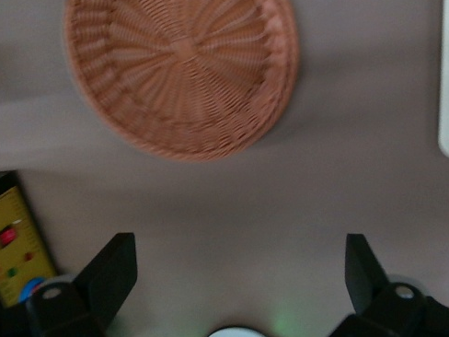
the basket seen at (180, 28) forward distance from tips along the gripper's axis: 33 centimetres
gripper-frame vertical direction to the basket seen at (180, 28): Up
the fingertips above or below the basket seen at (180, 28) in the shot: Below
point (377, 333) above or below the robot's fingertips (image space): Below
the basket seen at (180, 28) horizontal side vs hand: Left
